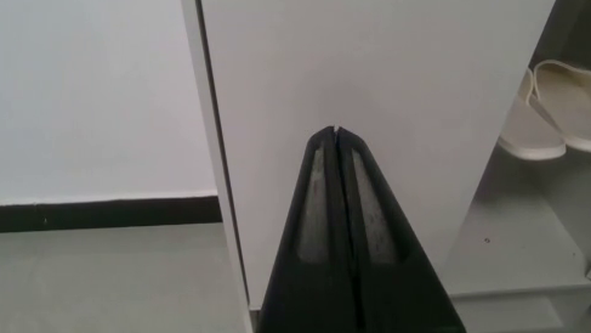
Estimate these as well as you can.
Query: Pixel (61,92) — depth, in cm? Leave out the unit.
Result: 62.7
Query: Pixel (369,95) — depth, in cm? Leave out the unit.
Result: 31.9
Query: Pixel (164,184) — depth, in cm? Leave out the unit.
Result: 76.6
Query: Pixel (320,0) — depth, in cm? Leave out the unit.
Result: 26.4
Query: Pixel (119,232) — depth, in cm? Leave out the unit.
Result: 81.9
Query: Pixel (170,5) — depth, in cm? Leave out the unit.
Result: 54.2
